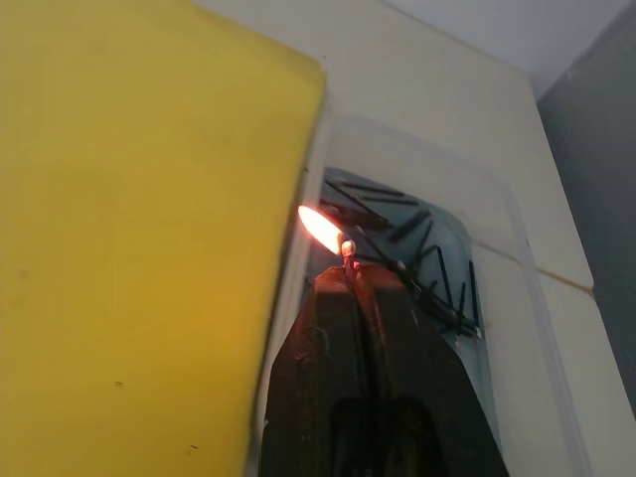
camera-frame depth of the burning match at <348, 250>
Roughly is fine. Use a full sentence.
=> The burning match at <348, 250> appears at a camera distance of 11 centimeters.
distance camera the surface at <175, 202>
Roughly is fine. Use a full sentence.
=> From the viewpoint of this photo, the surface at <175, 202> is 21 centimeters away.
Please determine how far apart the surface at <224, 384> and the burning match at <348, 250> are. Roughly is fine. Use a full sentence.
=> As the crow flies, the surface at <224, 384> to the burning match at <348, 250> is 10 centimeters.
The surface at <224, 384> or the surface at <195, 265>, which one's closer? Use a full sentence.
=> In the comparison between the surface at <195, 265> and the surface at <224, 384>, the closer to the camera is the surface at <224, 384>.
